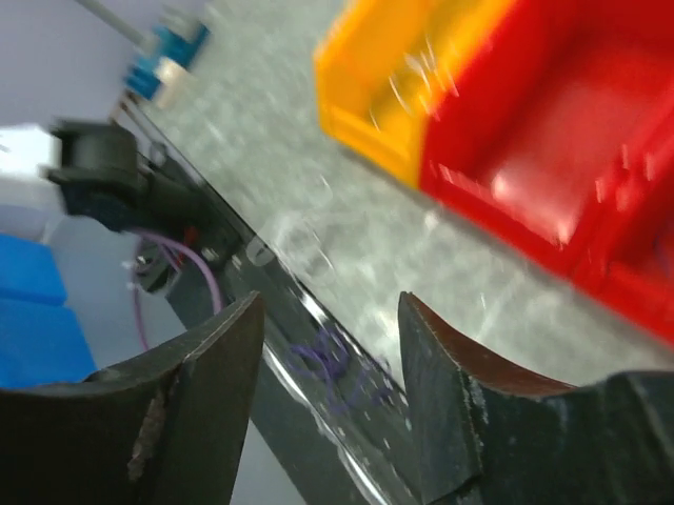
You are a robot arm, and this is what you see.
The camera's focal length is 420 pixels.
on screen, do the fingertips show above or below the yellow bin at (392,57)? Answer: below
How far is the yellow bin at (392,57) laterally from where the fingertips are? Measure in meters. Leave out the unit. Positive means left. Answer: -0.046
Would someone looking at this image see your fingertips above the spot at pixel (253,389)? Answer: yes
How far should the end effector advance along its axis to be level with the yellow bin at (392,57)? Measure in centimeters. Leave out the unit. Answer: 29.2
